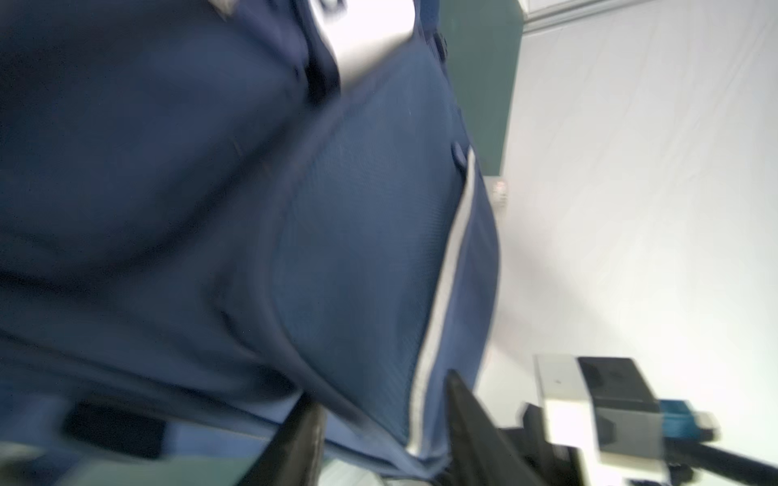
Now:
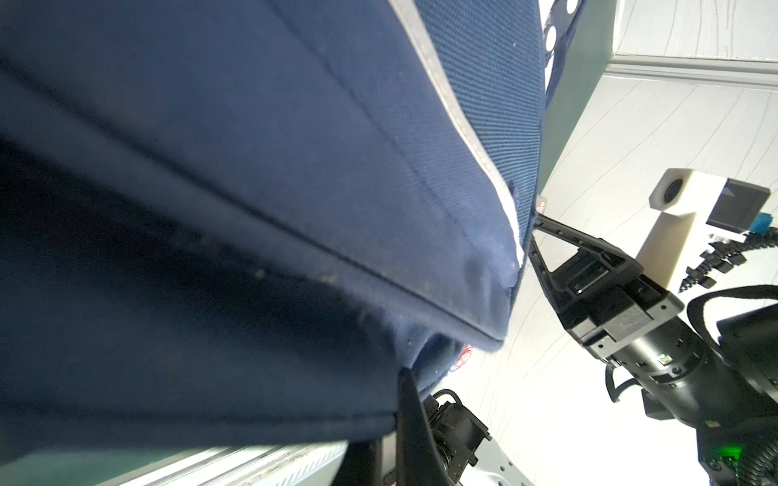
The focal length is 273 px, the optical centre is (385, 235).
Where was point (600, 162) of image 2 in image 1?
[548, 116]
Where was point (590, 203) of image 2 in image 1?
[551, 159]
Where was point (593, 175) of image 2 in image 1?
[545, 130]
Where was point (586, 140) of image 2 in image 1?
[528, 99]
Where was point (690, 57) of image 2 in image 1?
out of view
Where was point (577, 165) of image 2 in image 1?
[527, 126]
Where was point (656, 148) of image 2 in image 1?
[596, 84]
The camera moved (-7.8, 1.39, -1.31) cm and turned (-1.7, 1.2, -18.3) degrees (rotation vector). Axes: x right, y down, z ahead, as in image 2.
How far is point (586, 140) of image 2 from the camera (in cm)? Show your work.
Same point in image 1: (528, 99)
Lens distortion: small, but non-square pixels can throw off triangulation
Depth by eye ≈ 63.9 cm
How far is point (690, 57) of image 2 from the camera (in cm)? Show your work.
Same point in image 1: out of view, so can't triangulate
Depth by eye ≈ 52.3 cm
